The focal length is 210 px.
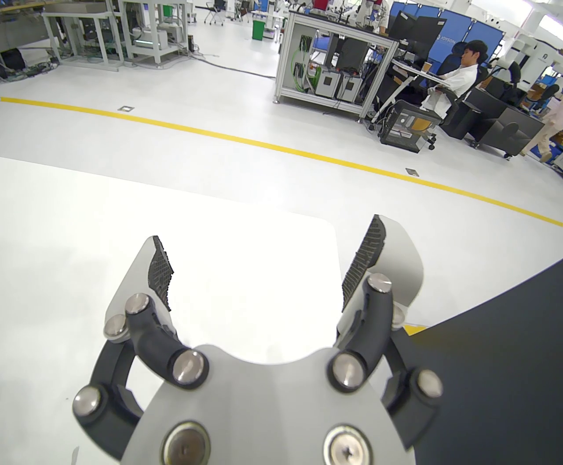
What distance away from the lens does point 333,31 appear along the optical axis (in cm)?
210.7

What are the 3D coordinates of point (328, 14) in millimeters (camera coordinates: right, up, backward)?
(655, 2368, -2152)

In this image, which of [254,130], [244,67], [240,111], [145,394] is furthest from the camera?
[244,67]

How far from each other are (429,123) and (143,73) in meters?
3.644

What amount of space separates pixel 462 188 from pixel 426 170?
0.393 m

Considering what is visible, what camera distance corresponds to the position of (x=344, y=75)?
7.670 ft

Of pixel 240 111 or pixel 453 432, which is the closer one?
pixel 453 432

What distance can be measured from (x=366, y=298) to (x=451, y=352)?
2.850ft

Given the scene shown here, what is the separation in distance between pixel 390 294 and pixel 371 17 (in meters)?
3.569

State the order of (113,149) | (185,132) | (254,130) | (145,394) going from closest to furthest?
1. (145,394)
2. (113,149)
3. (185,132)
4. (254,130)

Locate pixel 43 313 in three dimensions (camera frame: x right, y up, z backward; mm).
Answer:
(-301, -113, -265)

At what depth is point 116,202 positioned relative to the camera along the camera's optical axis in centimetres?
40.2

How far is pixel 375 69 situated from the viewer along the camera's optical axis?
2449 mm

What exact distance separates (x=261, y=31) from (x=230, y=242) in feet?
23.854

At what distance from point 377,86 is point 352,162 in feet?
3.967

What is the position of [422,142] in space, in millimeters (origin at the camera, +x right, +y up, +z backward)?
(1831, 1031, -2399)

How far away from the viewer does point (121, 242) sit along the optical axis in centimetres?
35.0

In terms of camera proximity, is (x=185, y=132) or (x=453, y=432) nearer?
(x=453, y=432)

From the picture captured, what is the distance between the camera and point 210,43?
14.152 feet

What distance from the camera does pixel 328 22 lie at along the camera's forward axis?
2041 mm

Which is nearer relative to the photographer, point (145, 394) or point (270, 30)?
point (145, 394)

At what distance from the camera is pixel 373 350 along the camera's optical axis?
64 mm

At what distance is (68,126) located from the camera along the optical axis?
5.734 feet
